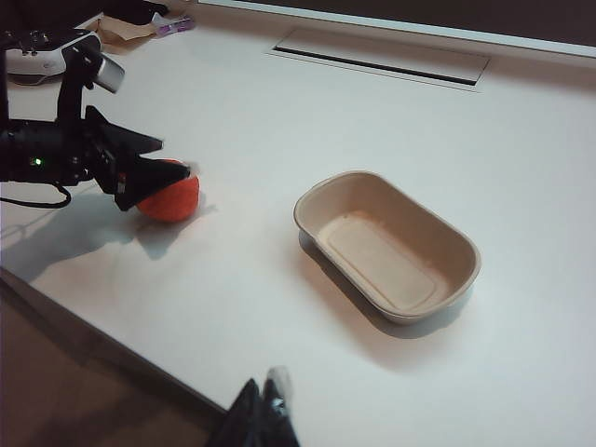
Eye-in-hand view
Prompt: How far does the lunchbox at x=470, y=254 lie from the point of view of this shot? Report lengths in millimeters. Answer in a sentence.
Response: The lunchbox at x=470, y=254 has a depth from the camera of 385 mm.

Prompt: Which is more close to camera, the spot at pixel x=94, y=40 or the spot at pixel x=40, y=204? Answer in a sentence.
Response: From the camera's viewpoint, the closer of the spot at pixel x=94, y=40 and the spot at pixel x=40, y=204 is the spot at pixel x=40, y=204.

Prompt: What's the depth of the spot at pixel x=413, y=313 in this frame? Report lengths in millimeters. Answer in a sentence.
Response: The camera is separated from the spot at pixel x=413, y=313 by 351 mm.

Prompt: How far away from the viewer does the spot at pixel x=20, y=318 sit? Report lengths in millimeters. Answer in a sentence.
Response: From the look of it, the spot at pixel x=20, y=318 is 1419 mm from the camera.

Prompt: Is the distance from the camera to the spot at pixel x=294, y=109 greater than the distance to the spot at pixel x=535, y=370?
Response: Yes

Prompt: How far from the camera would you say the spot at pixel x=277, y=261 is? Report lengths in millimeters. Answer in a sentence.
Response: The estimated depth of the spot at pixel x=277, y=261 from the camera is 463 mm.

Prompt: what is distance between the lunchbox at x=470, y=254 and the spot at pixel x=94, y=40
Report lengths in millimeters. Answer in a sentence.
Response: The distance of the lunchbox at x=470, y=254 from the spot at pixel x=94, y=40 is about 829 mm.

